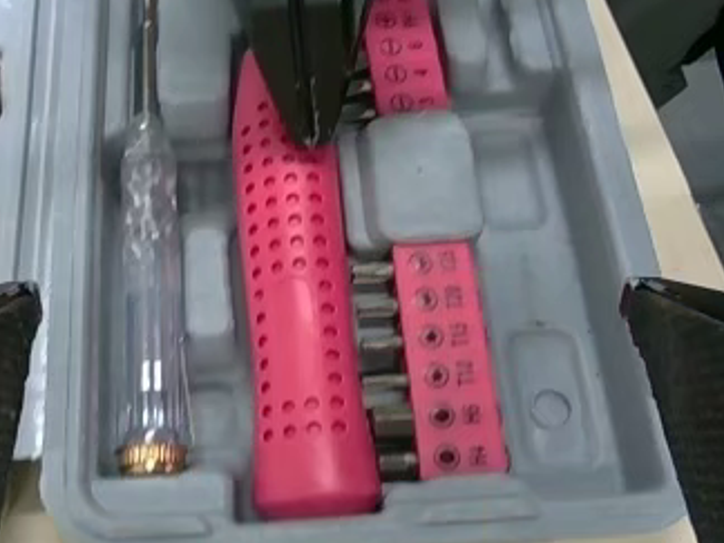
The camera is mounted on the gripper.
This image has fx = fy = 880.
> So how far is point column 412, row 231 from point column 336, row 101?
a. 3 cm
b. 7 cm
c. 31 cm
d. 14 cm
a
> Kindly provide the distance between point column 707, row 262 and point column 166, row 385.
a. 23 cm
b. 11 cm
b
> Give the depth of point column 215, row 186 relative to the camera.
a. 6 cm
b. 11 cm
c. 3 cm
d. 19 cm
d
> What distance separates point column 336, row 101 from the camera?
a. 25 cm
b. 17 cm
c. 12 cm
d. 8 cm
b
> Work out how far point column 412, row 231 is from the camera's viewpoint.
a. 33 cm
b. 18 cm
b
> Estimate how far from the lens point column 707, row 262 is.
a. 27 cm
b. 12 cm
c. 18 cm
c
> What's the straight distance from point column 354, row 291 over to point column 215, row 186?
4 cm
